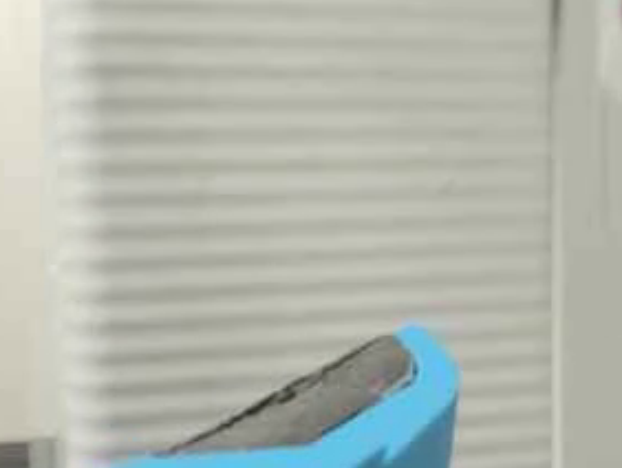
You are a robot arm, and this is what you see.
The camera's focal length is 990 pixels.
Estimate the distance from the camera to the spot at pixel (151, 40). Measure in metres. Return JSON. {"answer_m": 0.228}
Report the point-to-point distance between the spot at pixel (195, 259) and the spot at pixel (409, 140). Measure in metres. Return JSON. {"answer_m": 0.060}
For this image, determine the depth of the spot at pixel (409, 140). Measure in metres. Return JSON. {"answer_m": 0.244}
